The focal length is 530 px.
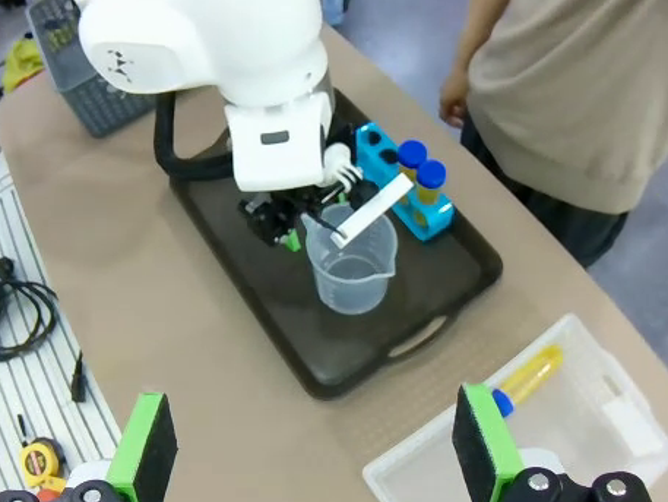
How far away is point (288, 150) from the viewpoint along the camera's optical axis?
37.2 centimetres

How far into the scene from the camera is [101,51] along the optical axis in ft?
1.036

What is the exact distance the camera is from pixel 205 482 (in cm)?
55.3

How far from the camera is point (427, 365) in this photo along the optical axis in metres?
0.609

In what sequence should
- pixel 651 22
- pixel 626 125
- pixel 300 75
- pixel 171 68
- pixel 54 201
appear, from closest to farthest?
1. pixel 171 68
2. pixel 300 75
3. pixel 651 22
4. pixel 626 125
5. pixel 54 201

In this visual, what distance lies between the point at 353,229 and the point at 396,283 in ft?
0.848

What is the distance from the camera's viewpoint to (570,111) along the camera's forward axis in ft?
2.047

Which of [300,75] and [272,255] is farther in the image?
[272,255]

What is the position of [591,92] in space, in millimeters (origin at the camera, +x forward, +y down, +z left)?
(582, -193, -318)

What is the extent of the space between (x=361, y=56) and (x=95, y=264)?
1.746 feet

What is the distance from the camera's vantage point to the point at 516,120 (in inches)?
27.88

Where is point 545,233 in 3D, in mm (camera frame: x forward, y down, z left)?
(680, -23, -287)

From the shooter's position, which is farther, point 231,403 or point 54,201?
point 54,201

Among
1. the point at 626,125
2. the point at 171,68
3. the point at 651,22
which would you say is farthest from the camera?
the point at 626,125

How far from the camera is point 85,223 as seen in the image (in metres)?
0.716

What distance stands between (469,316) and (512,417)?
13.4cm

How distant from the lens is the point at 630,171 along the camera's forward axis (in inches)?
25.52

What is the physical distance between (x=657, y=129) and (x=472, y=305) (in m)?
0.335

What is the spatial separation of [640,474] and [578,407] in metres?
0.118

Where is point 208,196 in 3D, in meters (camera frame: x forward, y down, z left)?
(0.722, -0.075, 0.174)

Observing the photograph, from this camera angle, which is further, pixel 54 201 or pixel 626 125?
pixel 54 201

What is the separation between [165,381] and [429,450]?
321 millimetres

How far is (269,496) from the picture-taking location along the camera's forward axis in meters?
0.545
